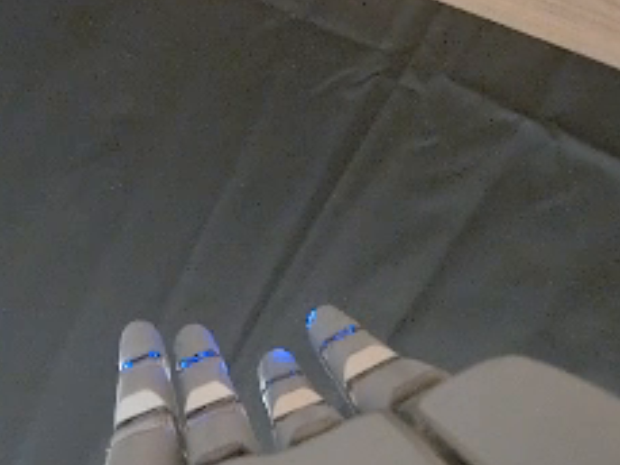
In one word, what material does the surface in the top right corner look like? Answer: Wood
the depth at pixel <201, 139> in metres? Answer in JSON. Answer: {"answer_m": 0.587}
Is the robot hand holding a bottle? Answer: No, it isn't.
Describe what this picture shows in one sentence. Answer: A grey robotic hand with blue marks on its fingers is held over a creased dark cloth, with a strip of light wood in the top right corner.
